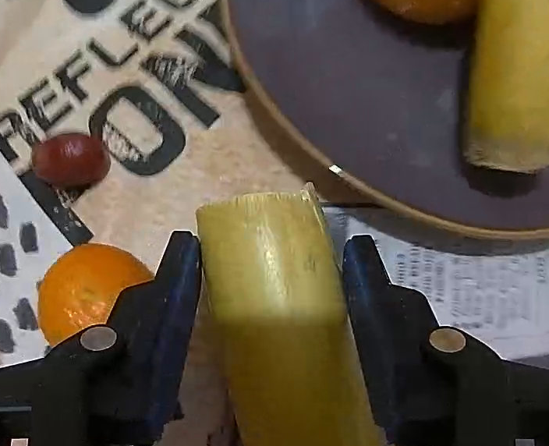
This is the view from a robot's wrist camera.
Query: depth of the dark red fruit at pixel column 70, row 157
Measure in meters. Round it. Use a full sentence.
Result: The dark red fruit at pixel column 70, row 157 appears at a camera distance of 0.15 metres.
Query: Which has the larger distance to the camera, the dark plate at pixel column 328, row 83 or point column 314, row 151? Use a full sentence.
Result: Measured from the camera, the farther of the dark plate at pixel column 328, row 83 and point column 314, row 151 is the dark plate at pixel column 328, row 83.
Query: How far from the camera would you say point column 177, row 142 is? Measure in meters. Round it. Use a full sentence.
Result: Along the camera's viewing axis, point column 177, row 142 is 0.17 metres out.
